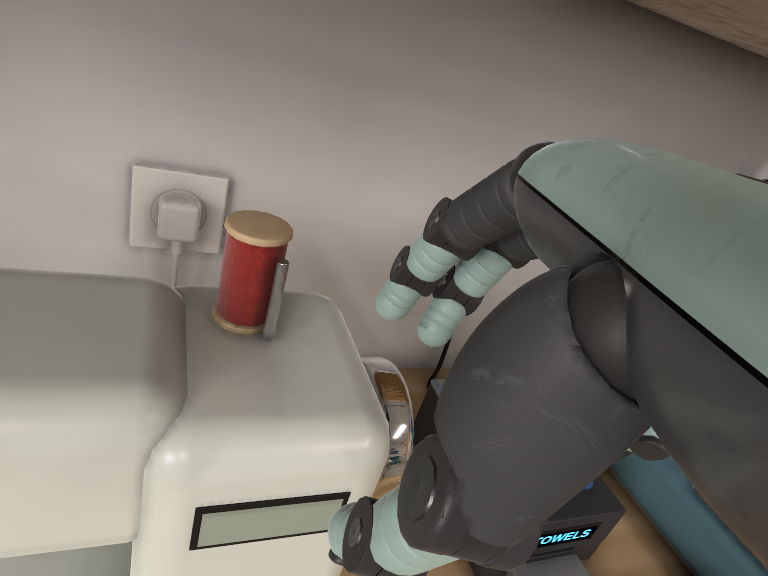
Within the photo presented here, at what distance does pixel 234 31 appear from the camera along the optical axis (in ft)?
1.43

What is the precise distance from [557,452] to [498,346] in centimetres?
1.8

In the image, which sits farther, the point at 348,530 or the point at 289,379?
the point at 289,379

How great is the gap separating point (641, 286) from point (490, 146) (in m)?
0.54

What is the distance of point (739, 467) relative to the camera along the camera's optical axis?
0.05 metres

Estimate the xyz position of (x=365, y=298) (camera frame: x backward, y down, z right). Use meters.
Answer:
(-0.637, 0.013, -0.023)

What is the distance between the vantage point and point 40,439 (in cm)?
18.0

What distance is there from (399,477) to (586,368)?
223mm

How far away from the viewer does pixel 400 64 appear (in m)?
0.49

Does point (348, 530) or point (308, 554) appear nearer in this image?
point (348, 530)

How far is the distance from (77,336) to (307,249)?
0.37 m

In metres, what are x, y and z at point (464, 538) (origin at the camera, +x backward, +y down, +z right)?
(-0.091, 0.044, 0.014)

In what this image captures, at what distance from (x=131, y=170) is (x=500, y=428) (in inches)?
18.92

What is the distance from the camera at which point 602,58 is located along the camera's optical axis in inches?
21.98

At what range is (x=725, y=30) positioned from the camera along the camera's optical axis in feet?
1.67

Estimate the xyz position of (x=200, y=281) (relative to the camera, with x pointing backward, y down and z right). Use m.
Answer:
(-0.554, -0.007, -0.197)

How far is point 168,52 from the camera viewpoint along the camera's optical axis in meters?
0.43

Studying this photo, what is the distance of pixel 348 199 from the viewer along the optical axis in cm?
55.6

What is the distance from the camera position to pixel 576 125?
0.59 metres

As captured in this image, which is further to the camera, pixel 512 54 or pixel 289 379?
pixel 512 54

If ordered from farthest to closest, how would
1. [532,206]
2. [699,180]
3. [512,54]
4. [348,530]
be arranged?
[512,54] > [348,530] > [532,206] > [699,180]

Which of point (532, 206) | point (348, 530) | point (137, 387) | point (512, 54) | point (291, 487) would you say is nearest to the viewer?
point (532, 206)

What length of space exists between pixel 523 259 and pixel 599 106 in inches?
19.96
